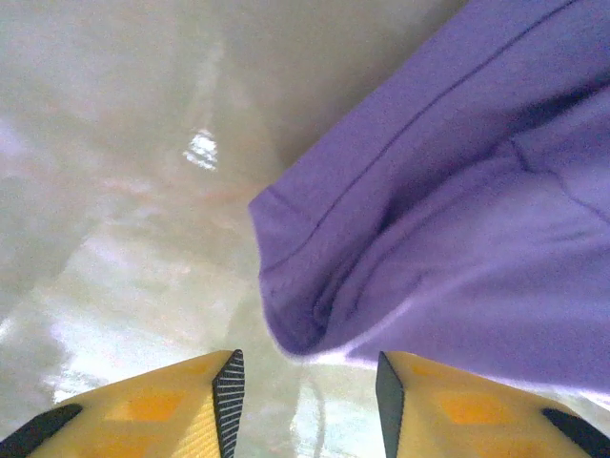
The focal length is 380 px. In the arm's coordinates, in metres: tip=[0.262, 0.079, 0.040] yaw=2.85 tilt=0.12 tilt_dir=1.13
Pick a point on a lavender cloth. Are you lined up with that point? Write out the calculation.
Lavender cloth: at (439, 229)
Where the gripper would land: (311, 288)
Offset right in the picture ≈ 0.033 m
Offset up in the picture ≈ 0.021 m
Picture right, in the arm's axes = (cos(yaw), sin(yaw)) = (cos(2.85), sin(2.85)) = (-0.958, 0.287)
Picture up, in the arm's axes = (-sin(yaw), cos(yaw)) = (-0.287, -0.958)
Move = offset right × picture right + offset up × picture up = 0.033 × (-0.958, 0.287) + 0.021 × (-0.287, -0.958) = (-0.038, -0.011) m
Target = tip + move = (0.262, 0.079) + (-0.038, -0.011) = (0.224, 0.068) m
Distance to move = √((-0.038)² + (-0.011)²) = 0.040 m
Lined up (within 0.02 m)? 0.040 ≥ 0.02, so no
